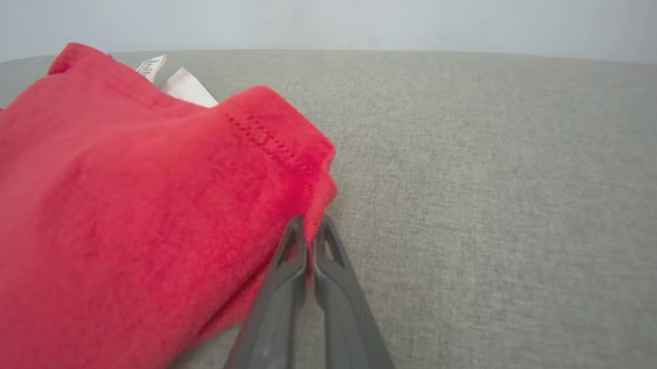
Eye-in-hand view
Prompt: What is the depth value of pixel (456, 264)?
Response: 10.6 centimetres

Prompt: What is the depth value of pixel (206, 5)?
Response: 43.7 centimetres

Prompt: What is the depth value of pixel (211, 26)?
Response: 45.5 centimetres

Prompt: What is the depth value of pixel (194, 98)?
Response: 20.9 centimetres

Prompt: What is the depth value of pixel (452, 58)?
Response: 22.1 centimetres

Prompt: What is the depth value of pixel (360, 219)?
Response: 12.6 centimetres

